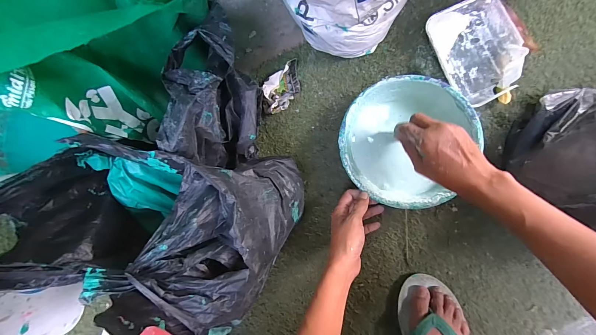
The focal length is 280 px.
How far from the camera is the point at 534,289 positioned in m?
0.447

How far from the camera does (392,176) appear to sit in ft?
1.501

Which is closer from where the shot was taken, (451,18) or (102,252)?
(102,252)

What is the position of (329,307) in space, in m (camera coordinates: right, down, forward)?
(0.039, 0.174, 0.350)

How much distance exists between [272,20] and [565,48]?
1.650 feet

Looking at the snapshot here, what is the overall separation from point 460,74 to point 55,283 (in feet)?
2.084

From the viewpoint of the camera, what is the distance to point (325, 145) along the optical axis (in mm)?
512

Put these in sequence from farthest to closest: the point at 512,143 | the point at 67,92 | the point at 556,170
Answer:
the point at 512,143, the point at 556,170, the point at 67,92

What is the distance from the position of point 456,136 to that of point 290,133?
0.276 meters

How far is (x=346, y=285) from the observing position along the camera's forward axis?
1.215 feet

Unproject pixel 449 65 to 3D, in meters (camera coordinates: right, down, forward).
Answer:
(0.258, -0.173, 0.481)

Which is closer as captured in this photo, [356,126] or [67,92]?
[67,92]

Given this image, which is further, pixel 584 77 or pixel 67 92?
pixel 584 77

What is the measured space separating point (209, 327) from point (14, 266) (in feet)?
0.667

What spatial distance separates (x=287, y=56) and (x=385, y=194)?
1.013 ft

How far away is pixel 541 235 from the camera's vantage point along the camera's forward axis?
0.282m

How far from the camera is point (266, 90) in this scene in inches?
19.29

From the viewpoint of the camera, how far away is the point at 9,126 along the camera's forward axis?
493 mm

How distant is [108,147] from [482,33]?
590 mm

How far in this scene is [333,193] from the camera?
1.659ft

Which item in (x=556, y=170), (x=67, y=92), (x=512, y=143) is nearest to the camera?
(x=67, y=92)

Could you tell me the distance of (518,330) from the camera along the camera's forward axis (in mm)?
449

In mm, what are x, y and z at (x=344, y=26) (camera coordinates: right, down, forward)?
(69, -211, 423)
